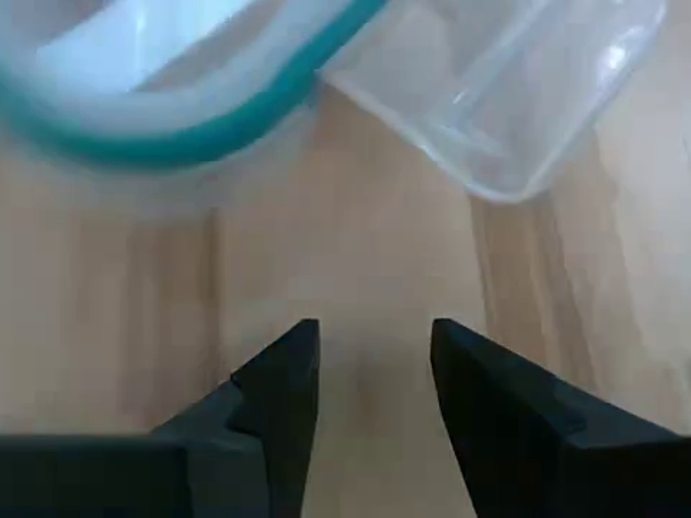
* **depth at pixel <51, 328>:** 10.9 centimeters
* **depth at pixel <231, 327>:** 11.5 centimeters
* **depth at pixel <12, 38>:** 12.7 centimeters
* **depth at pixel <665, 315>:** 13.9 centimeters
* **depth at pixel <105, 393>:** 10.7 centimeters
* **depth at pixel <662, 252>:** 14.5 centimeters
